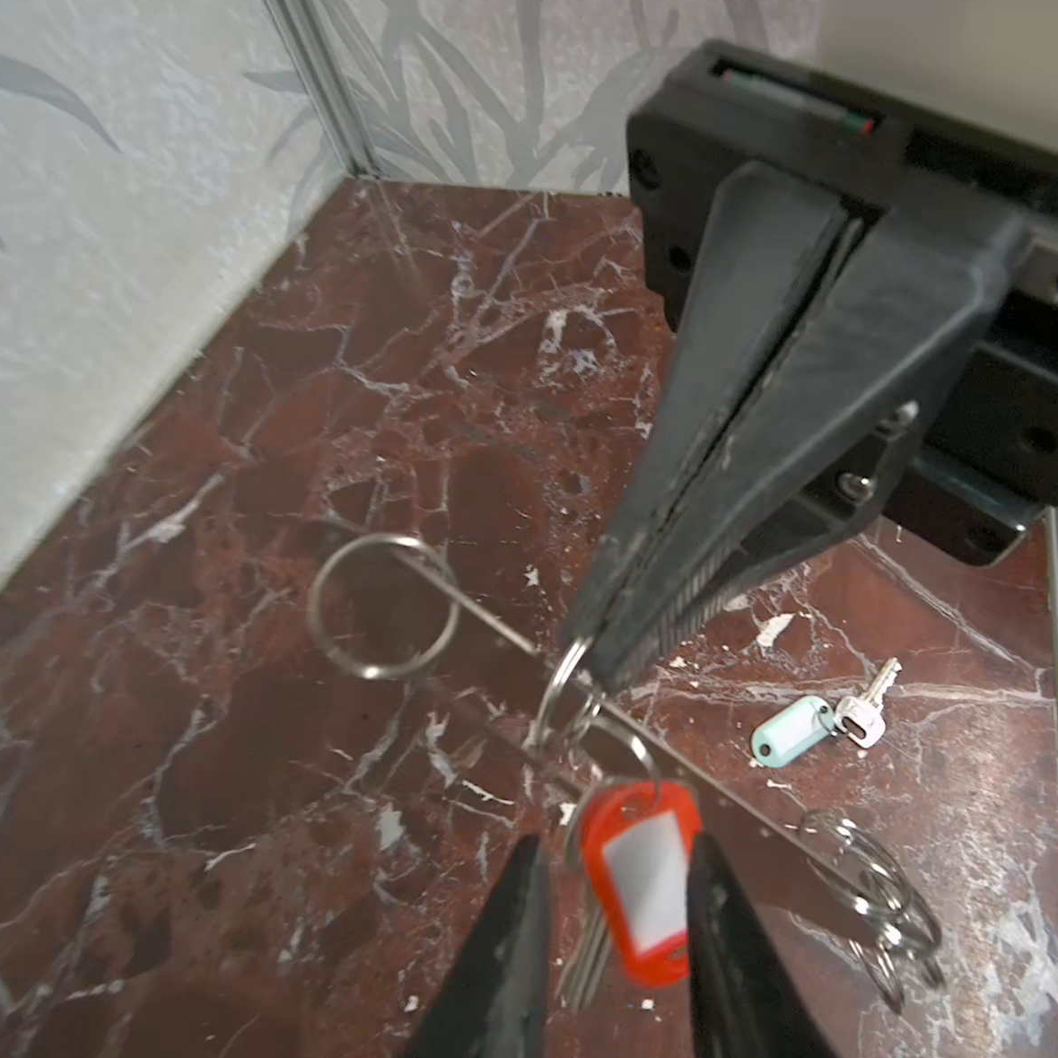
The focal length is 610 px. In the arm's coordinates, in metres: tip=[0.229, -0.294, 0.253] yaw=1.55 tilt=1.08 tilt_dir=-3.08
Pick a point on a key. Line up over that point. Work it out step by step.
Key: at (862, 711)
Spot straight below the gripper: (631, 891)
Offset right in the image ≈ 0.107 m
Offset up in the image ≈ 0.099 m
Image right, in the arm's axes = (cos(yaw), sin(yaw)) = (cos(1.55), sin(1.55)) = (0.021, 1.000)
Image up, in the arm's axes = (-sin(yaw), cos(yaw)) = (-1.000, 0.021)
Move = offset right × image right + offset up × image up = 0.107 × (0.021, 1.000) + 0.099 × (-1.000, 0.021) = (-0.097, 0.109) m
Goal = tip + move = (0.229, -0.294) + (-0.097, 0.109) = (0.132, -0.185) m
Distance to move = √((-0.097)² + 0.109²) = 0.146 m
Lined up already (within 0.02 m)? 0.146 ≥ 0.02, so no
